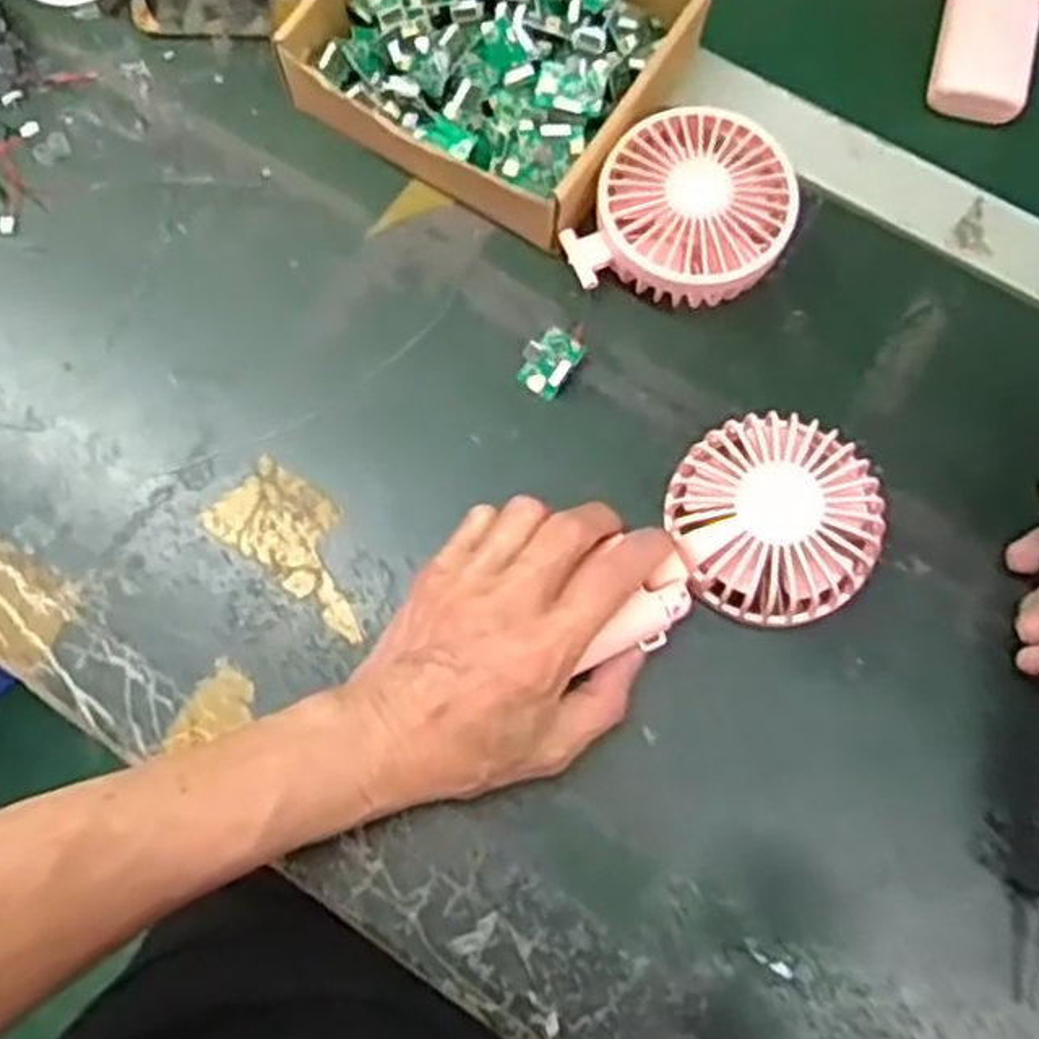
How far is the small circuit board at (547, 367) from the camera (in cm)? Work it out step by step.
Edges: (570, 331), (528, 390)
Physical span ≈ 3.4 cm
Span in the image = √((570 - 528)² + (390 - 331)²) = 72 px
Focal length ≈ 1040 px
Distance = focal length × physical span / span in the image = 1040 × 3.4 / 72 = 49.1 cm
